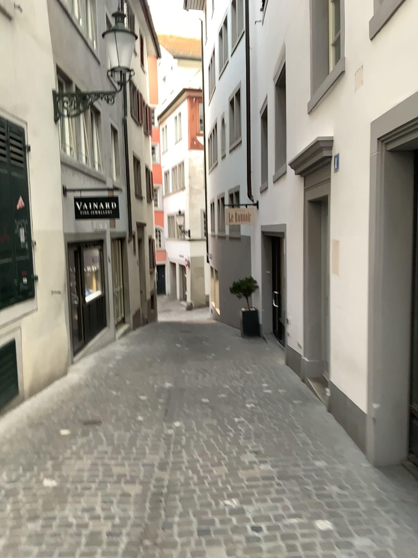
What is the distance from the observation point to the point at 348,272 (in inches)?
160

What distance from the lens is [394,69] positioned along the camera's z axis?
2844 millimetres

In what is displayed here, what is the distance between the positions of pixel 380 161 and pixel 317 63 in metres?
2.08

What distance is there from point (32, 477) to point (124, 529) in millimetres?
1046

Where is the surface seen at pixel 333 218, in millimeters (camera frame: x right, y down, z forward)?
(1179, -568, 4457)

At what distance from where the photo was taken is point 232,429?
4344mm

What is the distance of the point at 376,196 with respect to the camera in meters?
3.21

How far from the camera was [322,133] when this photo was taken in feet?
15.2

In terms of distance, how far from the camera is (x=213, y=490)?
3121mm

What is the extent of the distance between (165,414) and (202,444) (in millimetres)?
968

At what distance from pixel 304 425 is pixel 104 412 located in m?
2.08

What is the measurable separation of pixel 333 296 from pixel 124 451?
2.39 metres

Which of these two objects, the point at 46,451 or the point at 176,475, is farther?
the point at 46,451

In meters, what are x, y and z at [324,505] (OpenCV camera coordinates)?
(0.70, 1.40, 2.85)

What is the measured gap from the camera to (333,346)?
458 cm

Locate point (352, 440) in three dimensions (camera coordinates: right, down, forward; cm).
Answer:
(120, 136, 390)

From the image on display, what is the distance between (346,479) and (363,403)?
25.0 inches

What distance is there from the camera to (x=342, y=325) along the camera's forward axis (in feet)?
14.1

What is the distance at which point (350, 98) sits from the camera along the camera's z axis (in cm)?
372
